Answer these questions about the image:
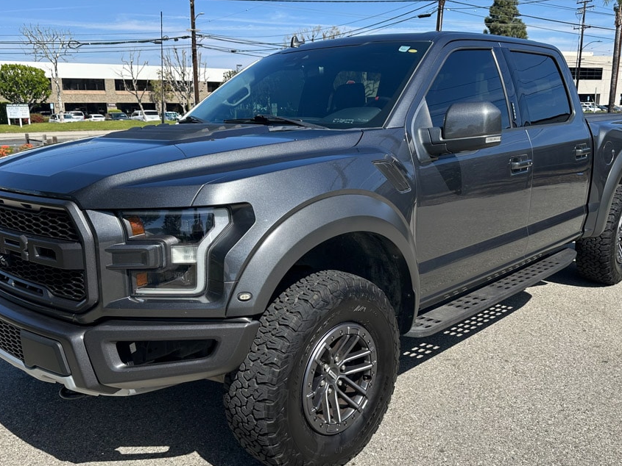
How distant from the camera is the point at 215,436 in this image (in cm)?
316

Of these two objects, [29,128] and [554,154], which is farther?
[29,128]

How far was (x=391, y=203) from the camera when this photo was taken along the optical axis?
2950 mm

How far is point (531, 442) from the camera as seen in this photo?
10.0 feet

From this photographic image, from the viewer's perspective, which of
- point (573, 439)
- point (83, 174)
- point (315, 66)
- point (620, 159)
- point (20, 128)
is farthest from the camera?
point (20, 128)

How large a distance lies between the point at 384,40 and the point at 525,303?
2645 millimetres

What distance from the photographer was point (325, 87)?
143 inches

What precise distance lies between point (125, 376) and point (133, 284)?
1.15 feet

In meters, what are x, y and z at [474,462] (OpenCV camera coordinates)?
(0.76, 1.07, 2.88)

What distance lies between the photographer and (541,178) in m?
4.14

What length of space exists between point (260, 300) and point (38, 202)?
0.93m

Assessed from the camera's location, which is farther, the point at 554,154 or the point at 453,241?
the point at 554,154

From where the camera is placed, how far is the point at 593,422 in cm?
325

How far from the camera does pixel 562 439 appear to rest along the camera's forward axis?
3.08m

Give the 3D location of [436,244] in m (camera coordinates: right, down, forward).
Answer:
(0.67, 0.06, 3.34)

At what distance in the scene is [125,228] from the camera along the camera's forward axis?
2.30 meters

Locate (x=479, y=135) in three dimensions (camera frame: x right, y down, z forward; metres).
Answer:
(0.84, -0.49, 3.15)

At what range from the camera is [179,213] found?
232 cm

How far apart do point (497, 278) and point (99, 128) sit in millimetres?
44989

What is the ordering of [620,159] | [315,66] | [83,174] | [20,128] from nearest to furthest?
[83,174] < [315,66] < [620,159] < [20,128]

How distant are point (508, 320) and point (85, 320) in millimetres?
3447

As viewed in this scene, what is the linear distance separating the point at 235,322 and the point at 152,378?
377 millimetres

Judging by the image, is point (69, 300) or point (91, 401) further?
point (91, 401)
